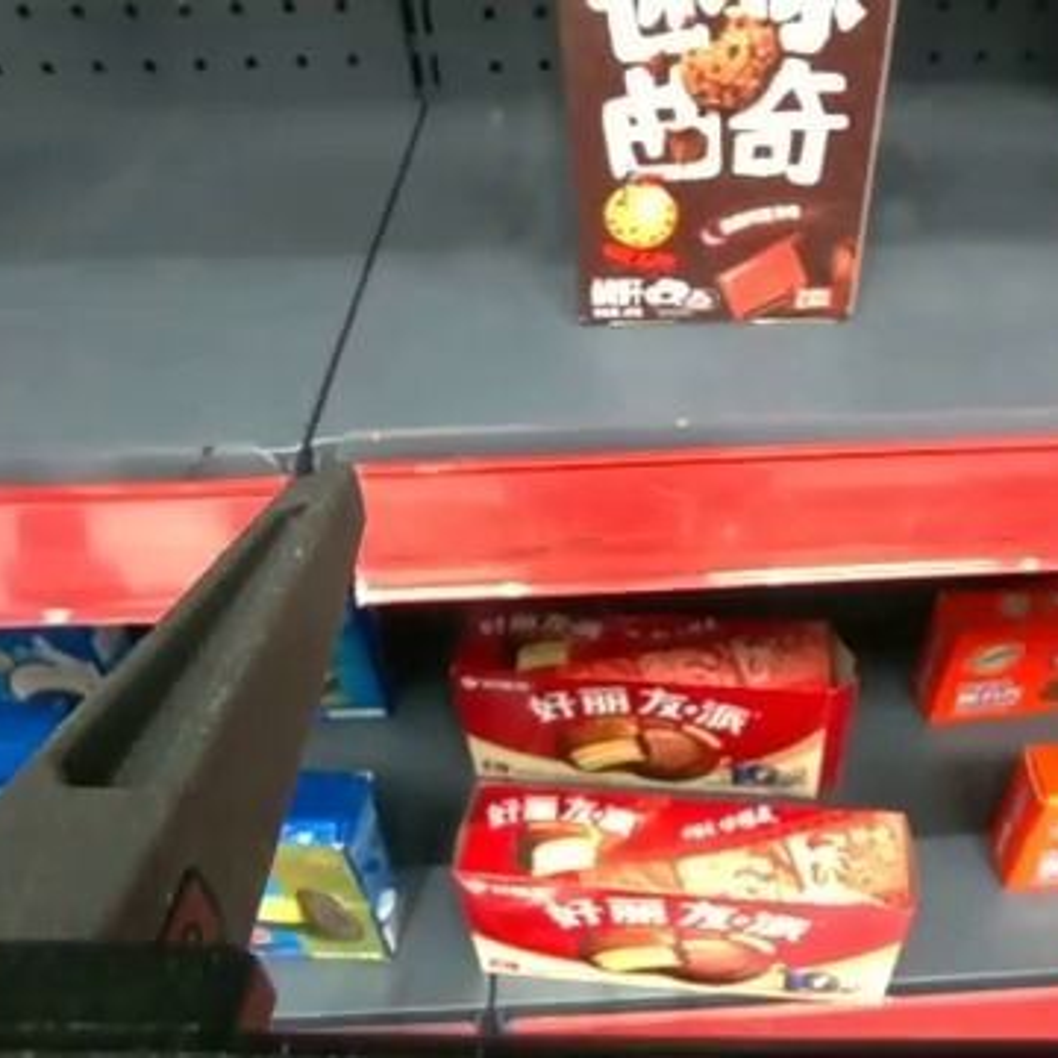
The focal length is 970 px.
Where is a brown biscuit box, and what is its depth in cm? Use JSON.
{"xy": [721, 89], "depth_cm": 27.3}
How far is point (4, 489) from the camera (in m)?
0.276
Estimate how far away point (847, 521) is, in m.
0.283
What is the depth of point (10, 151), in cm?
44.9
